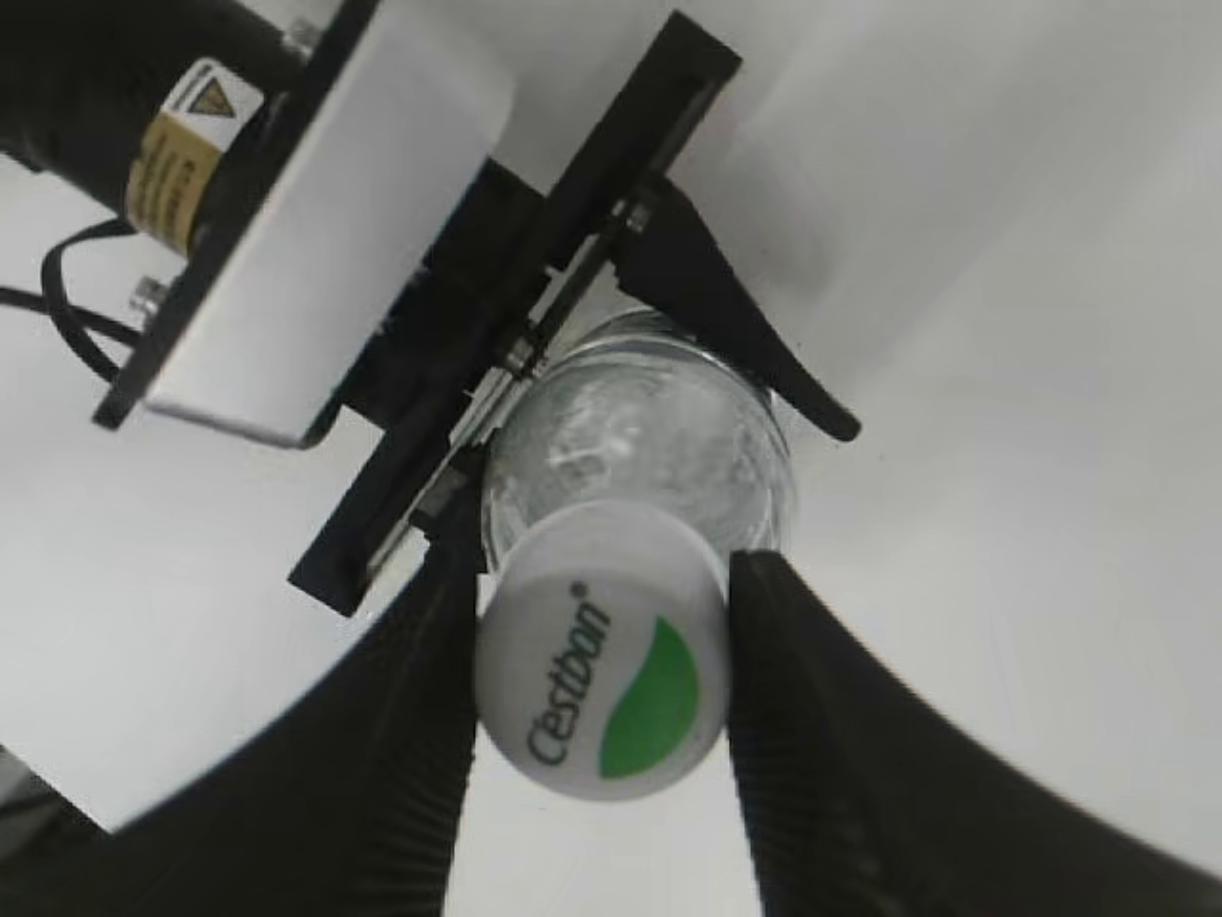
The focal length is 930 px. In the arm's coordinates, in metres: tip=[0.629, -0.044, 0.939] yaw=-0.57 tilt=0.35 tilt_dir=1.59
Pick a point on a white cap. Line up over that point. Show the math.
White cap: pixel (604, 631)
Spot straight below the gripper: (606, 620)
Offset right in the image ≈ 0.004 m
Offset up in the image ≈ 0.007 m
Image right, in the arm's axes = (cos(yaw), sin(yaw)) = (cos(-0.57), sin(-0.57)) = (0.842, -0.540)
Image up, in the arm's axes = (-sin(yaw), cos(yaw)) = (0.540, 0.842)
Move = offset right · image right + offset up · image up = 0.004 · (0.842, -0.540) + 0.007 · (0.540, 0.842) = (0.007, 0.004) m
Target = tip + move = (0.629, -0.044) + (0.007, 0.004) = (0.636, -0.040) m
Distance to move = √(0.007² + 0.004²) = 0.008 m
Lined up already (within 0.02 m)? 0.008 < 0.02, so yes
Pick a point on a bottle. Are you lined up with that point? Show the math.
Bottle: pixel (638, 469)
Spot straight below the gripper: (606, 620)
Offset right in the image ≈ -0.001 m
Offset up in the image ≈ 0.014 m
Image right, in the arm's axes = (cos(yaw), sin(yaw)) = (cos(-0.57), sin(-0.57)) = (0.842, -0.540)
Image up, in the arm's axes = (-sin(yaw), cos(yaw)) = (0.540, 0.842)
Move = offset right · image right + offset up · image up = -0.001 · (0.842, -0.540) + 0.014 · (0.540, 0.842) = (0.007, 0.012) m
Target = tip + move = (0.629, -0.044) + (0.007, 0.012) = (0.636, -0.032) m
Distance to move = √(0.007² + 0.012²) = 0.014 m
Lined up (within 0.02 m)? 0.014 < 0.02, so yes
